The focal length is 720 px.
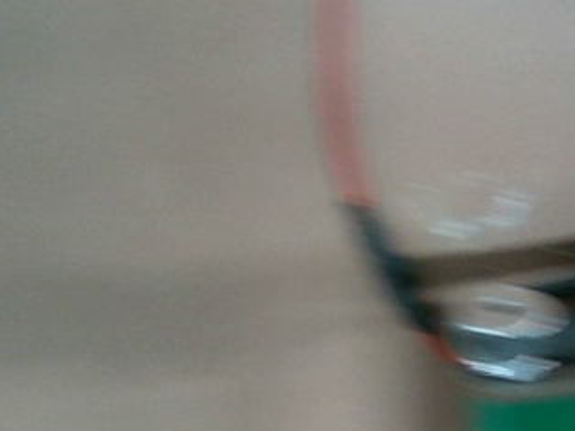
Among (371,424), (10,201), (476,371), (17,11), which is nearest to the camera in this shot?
(476,371)

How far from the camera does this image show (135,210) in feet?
0.864

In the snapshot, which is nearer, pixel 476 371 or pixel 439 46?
pixel 476 371

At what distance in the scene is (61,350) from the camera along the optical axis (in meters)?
0.286

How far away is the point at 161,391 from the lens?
29.4 cm

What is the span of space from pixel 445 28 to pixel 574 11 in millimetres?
45

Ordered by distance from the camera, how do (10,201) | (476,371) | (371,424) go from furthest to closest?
1. (371,424)
2. (10,201)
3. (476,371)

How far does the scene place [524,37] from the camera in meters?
0.238

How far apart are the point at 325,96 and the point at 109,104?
0.234 ft

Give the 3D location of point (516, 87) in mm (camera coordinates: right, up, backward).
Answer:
(80, 45, -244)

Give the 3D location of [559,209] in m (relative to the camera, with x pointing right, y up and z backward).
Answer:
(0.103, 0.003, -0.261)

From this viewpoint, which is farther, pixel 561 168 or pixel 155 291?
pixel 155 291

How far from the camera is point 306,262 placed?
0.271m

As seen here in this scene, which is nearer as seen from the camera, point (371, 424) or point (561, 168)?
point (561, 168)

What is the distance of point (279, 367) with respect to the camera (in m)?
0.289

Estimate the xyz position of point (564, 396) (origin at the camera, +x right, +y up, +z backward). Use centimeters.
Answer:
(8.7, -5.7, -21.2)

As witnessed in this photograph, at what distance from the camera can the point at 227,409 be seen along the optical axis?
0.975ft

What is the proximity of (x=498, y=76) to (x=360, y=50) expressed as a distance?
0.049 m

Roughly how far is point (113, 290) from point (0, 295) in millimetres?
40

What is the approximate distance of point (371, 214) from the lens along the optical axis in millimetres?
263

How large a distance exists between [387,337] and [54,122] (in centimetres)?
14.5

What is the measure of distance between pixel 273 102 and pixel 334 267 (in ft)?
0.219

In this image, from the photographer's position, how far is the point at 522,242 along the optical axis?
0.267 m
